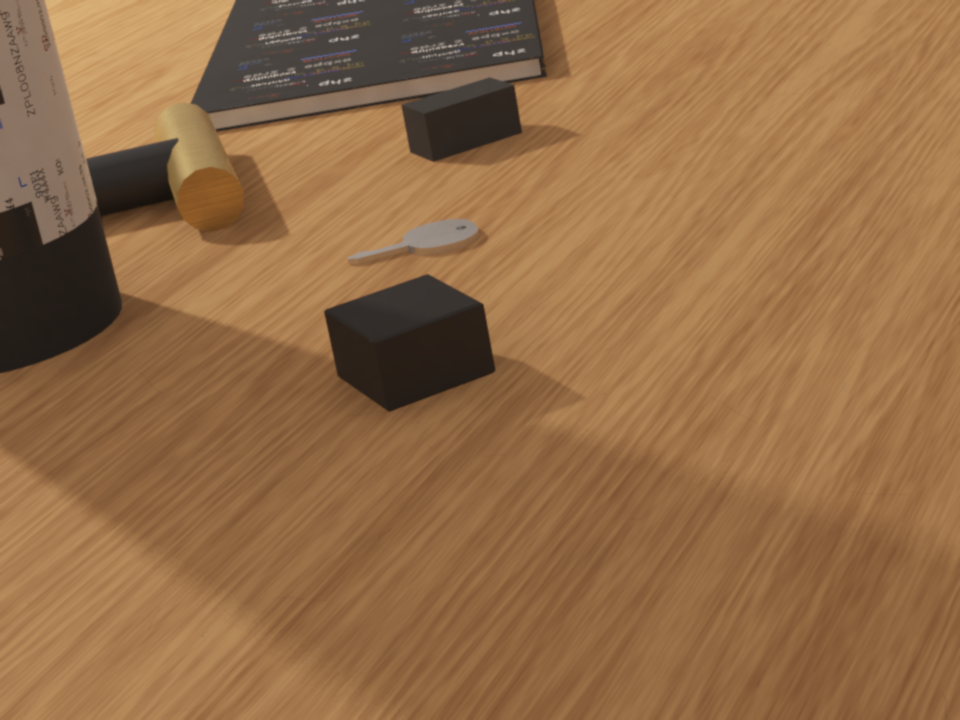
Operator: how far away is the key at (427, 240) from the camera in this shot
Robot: 0.733m.
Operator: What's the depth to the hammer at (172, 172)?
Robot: 0.810m.
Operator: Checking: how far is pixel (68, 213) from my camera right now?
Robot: 0.692m.
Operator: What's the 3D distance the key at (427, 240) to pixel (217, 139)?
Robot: 0.151m.
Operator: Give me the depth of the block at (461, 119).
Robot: 0.832m.
